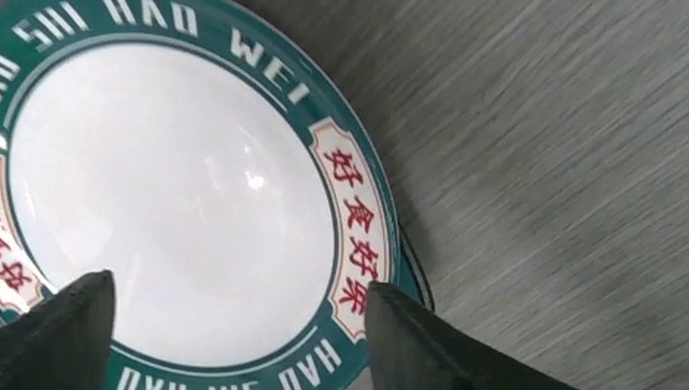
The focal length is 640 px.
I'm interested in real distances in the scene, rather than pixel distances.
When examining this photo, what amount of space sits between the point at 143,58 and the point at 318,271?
10.4 centimetres

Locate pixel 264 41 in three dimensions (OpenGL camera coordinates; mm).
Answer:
(-26, 48, -202)

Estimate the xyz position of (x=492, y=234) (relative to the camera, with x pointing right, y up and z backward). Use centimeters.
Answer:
(5.5, -1.5, -25.2)

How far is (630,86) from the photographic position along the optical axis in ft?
0.73

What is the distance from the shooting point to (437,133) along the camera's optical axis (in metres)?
0.24

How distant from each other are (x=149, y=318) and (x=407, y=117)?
5.75 inches

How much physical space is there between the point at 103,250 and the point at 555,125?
0.19 metres

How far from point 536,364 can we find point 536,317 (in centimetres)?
2.3

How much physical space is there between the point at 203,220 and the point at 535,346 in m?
0.14

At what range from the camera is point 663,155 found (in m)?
0.23

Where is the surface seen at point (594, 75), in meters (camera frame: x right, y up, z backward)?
(0.080, 0.039, -0.224)

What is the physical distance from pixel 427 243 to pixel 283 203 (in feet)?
0.20

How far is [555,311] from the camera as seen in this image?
0.854 feet

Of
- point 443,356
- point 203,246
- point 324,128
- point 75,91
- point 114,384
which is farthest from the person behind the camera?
point 114,384

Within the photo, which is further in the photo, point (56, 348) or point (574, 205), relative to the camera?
point (574, 205)

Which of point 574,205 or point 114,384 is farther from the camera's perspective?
point 114,384

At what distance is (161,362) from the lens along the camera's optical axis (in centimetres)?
28.7

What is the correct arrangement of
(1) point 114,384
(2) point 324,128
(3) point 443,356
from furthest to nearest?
(1) point 114,384 → (2) point 324,128 → (3) point 443,356

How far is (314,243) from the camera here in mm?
245

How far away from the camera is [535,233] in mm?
249

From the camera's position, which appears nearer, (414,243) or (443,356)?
(443,356)

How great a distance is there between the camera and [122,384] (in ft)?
0.94

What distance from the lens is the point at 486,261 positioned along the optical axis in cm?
25.7
